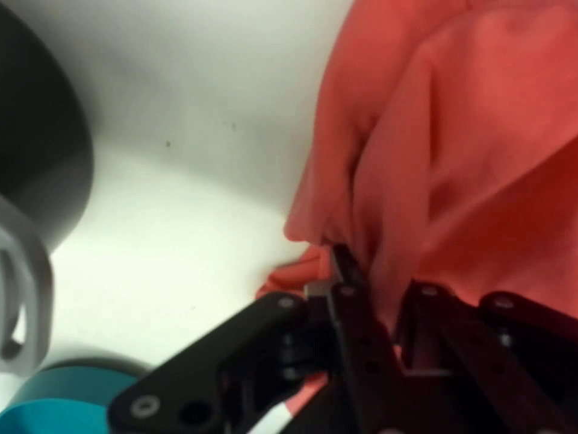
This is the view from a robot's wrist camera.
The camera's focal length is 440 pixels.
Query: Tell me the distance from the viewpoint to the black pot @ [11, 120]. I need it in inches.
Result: The depth is 4.7 in.
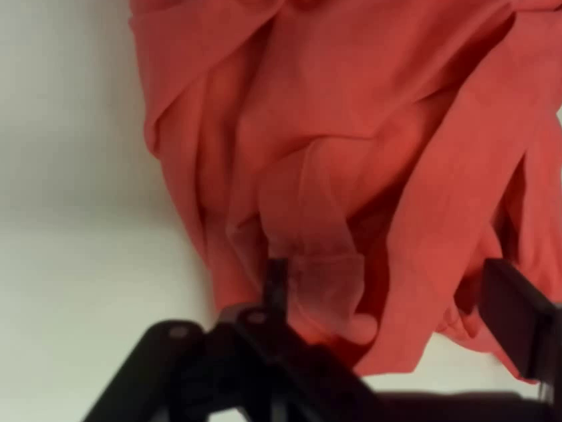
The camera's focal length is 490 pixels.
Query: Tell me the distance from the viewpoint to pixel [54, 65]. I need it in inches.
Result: The depth is 8.0 in.
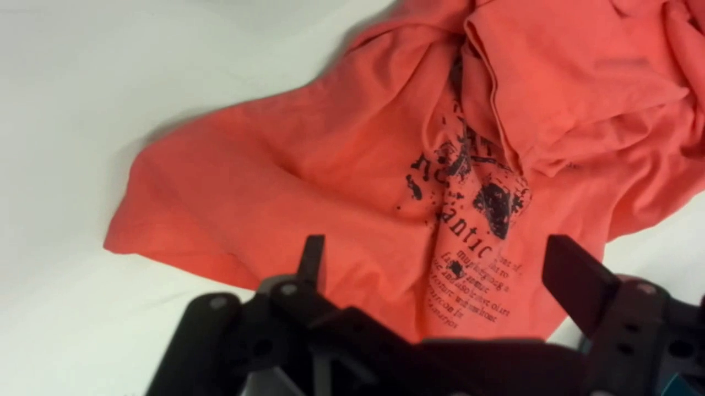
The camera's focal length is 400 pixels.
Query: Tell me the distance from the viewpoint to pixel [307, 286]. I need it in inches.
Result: The depth is 4.6 in.
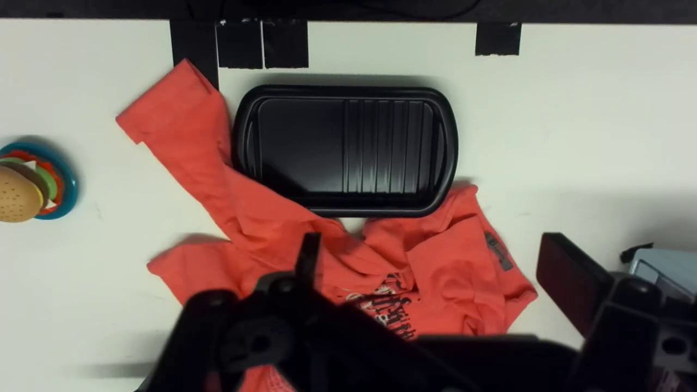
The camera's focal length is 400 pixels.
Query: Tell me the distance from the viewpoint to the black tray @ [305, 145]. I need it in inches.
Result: The depth is 18.7 in.
